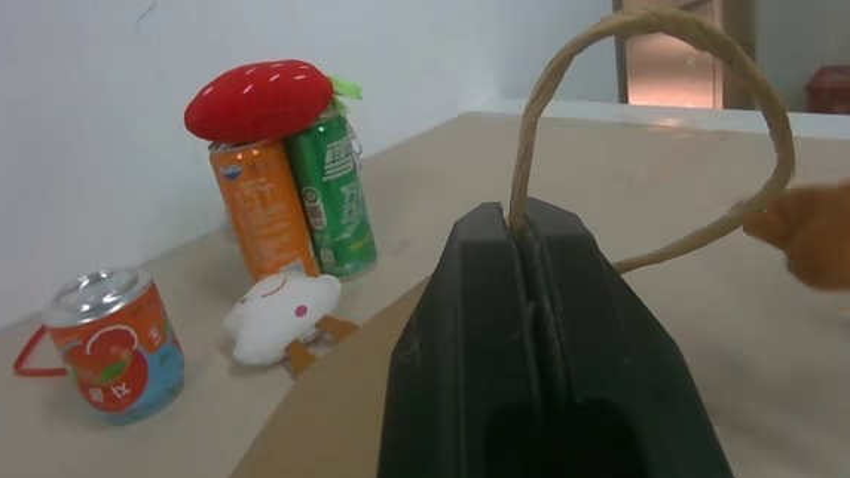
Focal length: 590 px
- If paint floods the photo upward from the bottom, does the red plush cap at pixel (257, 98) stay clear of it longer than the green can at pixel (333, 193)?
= yes
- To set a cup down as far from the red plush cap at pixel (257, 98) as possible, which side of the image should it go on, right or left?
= right
